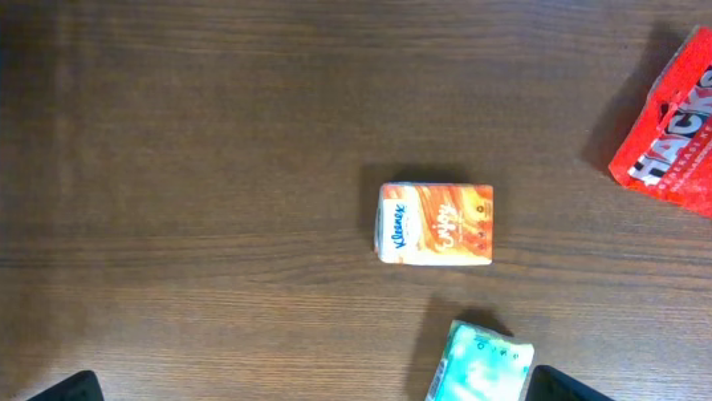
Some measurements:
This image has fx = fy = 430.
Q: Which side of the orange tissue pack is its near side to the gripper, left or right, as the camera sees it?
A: Left.
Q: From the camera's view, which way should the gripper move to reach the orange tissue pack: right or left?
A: Right.
